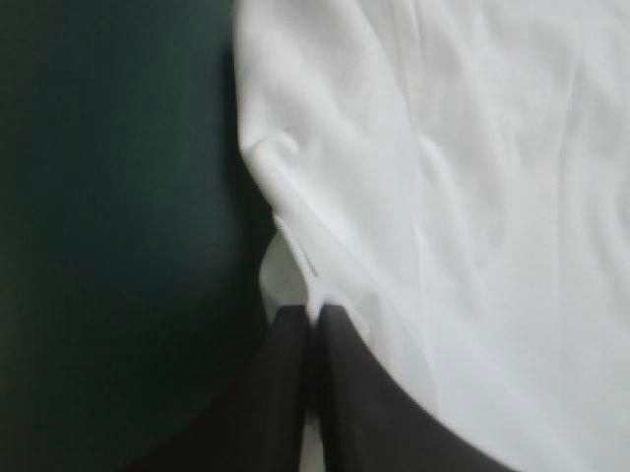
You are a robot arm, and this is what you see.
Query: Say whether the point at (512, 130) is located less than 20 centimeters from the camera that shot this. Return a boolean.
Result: False
